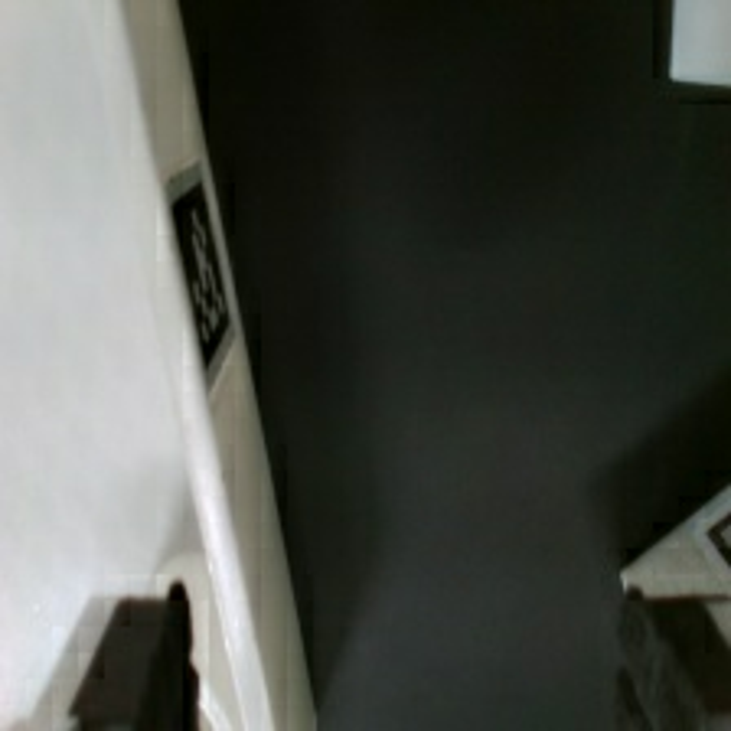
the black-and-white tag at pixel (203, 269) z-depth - 113 mm
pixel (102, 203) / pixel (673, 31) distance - 135 mm
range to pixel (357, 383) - 134 mm
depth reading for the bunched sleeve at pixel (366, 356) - Not in view
